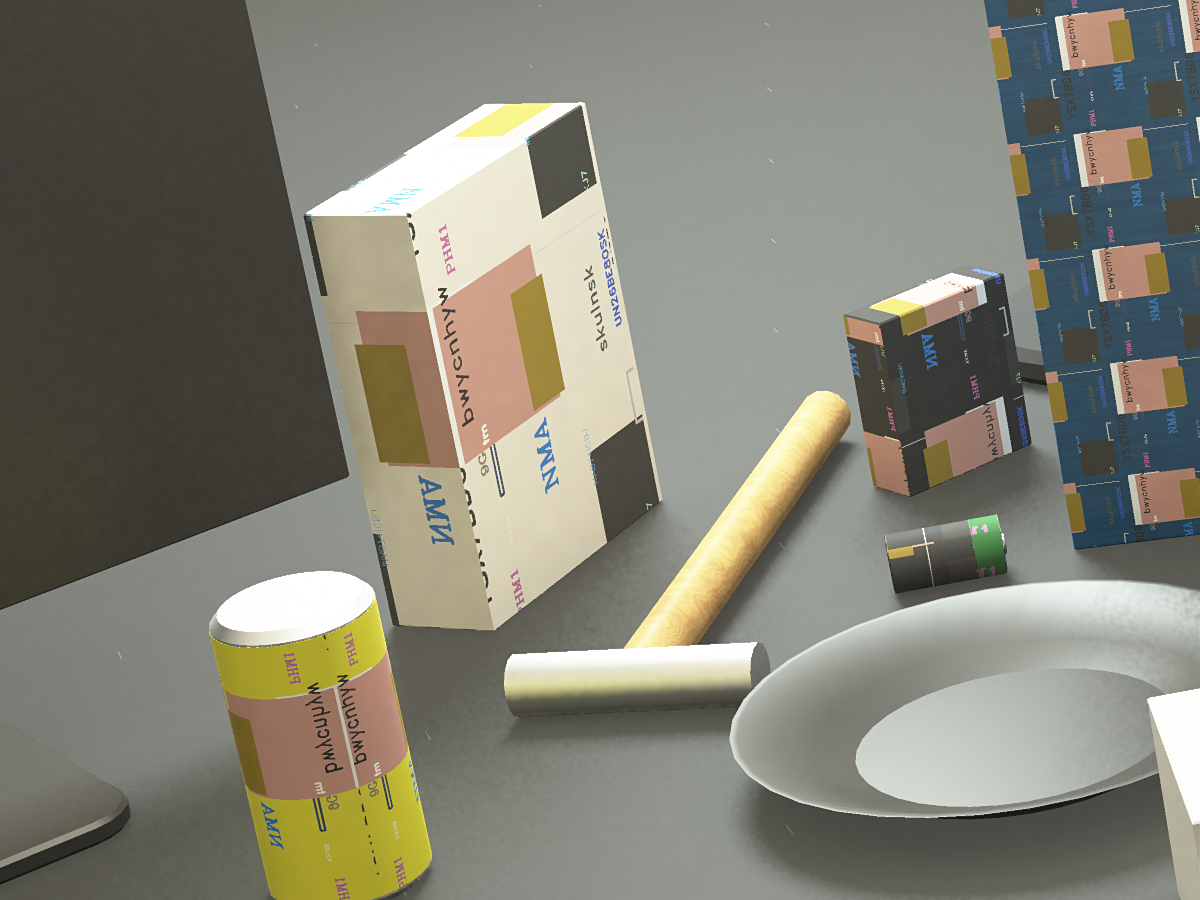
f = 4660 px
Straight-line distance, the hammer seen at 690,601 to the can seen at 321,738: 0.26 m.
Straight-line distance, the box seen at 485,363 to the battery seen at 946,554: 0.22 m.
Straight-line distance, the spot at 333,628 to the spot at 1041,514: 0.43 m.
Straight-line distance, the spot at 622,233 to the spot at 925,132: 0.20 m.
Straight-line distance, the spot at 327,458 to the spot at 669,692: 0.21 m.
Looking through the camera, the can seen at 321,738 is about 1.80 m away.
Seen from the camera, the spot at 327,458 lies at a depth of 2.05 m.
